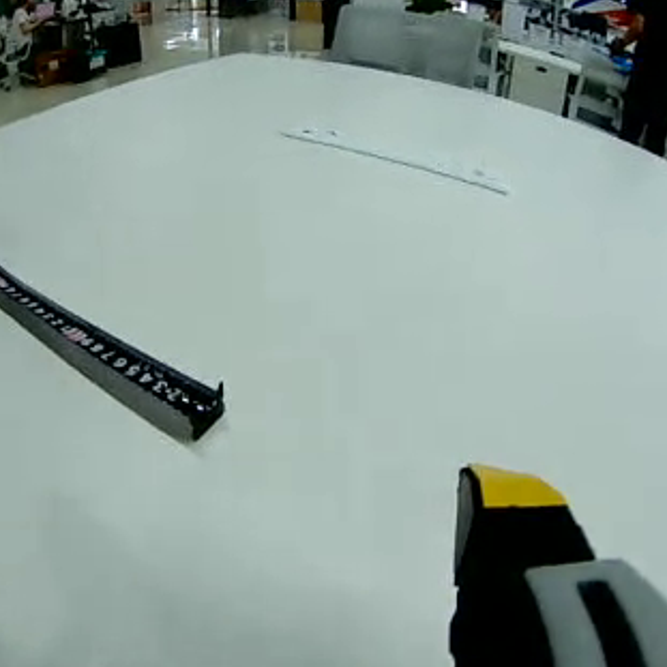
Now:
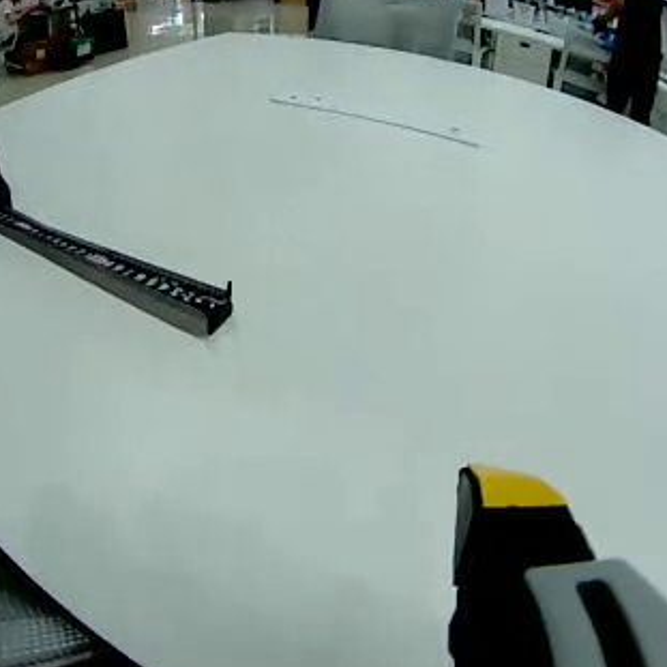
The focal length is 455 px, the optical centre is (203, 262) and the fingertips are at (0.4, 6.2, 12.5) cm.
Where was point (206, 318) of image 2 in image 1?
[192, 423]
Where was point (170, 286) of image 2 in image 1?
[153, 378]
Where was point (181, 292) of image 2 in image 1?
[165, 387]
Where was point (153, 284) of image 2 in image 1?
[134, 373]
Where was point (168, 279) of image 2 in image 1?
[151, 369]
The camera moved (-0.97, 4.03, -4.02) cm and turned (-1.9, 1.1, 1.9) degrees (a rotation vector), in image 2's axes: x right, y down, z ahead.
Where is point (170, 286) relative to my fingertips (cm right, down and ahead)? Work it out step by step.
Same point in image 1: (153, 378)
Lens distortion: small
With the camera's turn undone = (153, 378) rotated by (1.9, -1.1, -1.9) degrees = (148, 364)
Parallax in y = 364 - 286 = 78 px
Pixels from centre = 364 - 262 = 102 px
Depth = (focal length × move down - pixels from centre × move ahead) / parallax = (455 × 4.03 - 102 × (-4.02)) / 78 = (1833.65 - (-410.04)) / 78 = 2243.69 / 78 = 28.8 cm
Right of the camera = (x - centre x) × depth / focal length = (170 - 203) × 28.8 / 455 = -2.1 cm
Down from the camera = (y - centre y) × depth / focal length = (286 - 262) × 28.8 / 455 = 1.5 cm
From the fingertips = (right, down, depth) - fingertips = (-2.1, 1.5, 28.8) - (0.4, 6.2, 12.5) = (-2.5, -4.7, 16.3) cm
Would closing now pinch that exact spot? no
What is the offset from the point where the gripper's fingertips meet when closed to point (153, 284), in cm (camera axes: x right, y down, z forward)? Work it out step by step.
Same point in image 1: (134, 373)
Lens distortion: small
With the camera's turn undone = (134, 373) rotated by (1.9, -1.1, -1.9) degrees = (129, 360)
Parallax in y = 360 - 284 = 76 px
Pixels from centre = 360 - 262 = 98 px
Depth = (focal length × move down - pixels from centre × move ahead) / parallax = (455 × 4.03 - 98 × (-4.02)) / 76 = (1833.65 - (-393.96)) / 76 = 2227.61 / 76 = 29.3 cm
Right of the camera = (x - centre x) × depth / focal length = (153 - 203) × 29.3 / 455 = -3.2 cm
Down from the camera = (y - centre y) × depth / focal length = (284 - 262) × 29.3 / 455 = 1.4 cm
From the fingertips = (right, down, depth) - fingertips = (-3.2, 1.4, 29.3) - (0.4, 6.2, 12.5) = (-3.6, -4.8, 16.8) cm
Would closing now pinch that exact spot? no
